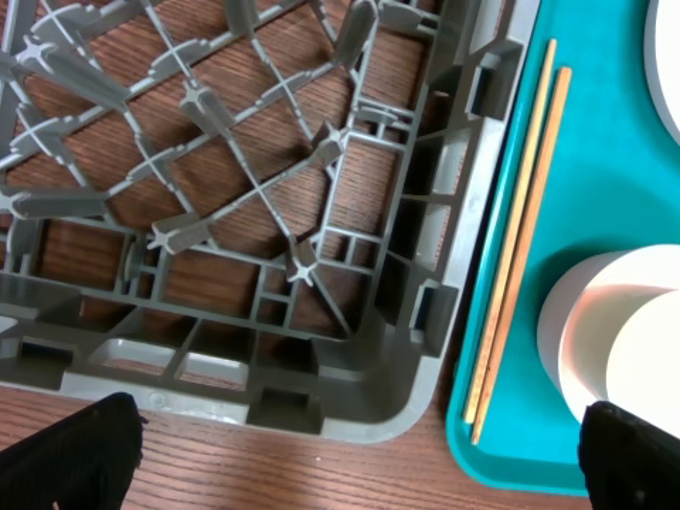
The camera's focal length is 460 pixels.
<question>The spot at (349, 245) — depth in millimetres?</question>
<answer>260</answer>
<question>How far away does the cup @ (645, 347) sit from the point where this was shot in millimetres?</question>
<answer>203</answer>
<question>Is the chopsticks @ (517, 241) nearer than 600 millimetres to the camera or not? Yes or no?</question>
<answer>yes</answer>
